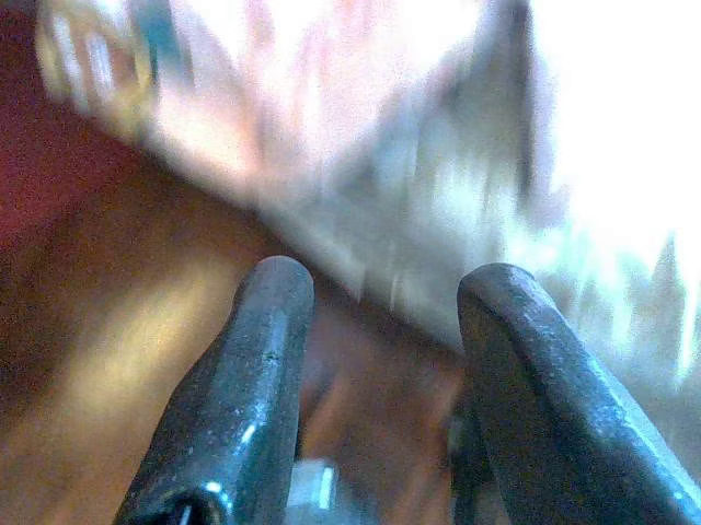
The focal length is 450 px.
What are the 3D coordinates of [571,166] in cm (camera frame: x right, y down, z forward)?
(13.2, -5.8, 26.8)

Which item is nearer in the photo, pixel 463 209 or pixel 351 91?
pixel 351 91

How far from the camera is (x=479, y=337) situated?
9.0cm

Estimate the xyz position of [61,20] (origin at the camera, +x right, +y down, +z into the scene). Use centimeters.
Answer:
(-18.1, -15.1, 27.4)

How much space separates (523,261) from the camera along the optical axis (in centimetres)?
30.7

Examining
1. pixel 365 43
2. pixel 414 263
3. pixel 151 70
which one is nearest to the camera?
pixel 365 43

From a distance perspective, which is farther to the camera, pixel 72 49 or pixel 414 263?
pixel 414 263

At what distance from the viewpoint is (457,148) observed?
28.2 centimetres

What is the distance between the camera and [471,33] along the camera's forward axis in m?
0.209

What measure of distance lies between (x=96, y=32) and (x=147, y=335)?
1.833 ft

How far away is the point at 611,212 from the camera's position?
289 millimetres

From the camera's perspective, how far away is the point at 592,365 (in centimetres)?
6.3

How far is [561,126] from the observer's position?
0.827ft

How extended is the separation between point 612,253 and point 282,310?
287mm

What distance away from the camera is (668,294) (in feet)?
0.981

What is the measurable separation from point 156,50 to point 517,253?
27.4cm

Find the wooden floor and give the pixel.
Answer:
[121,360]

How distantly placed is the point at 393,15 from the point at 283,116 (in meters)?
0.080
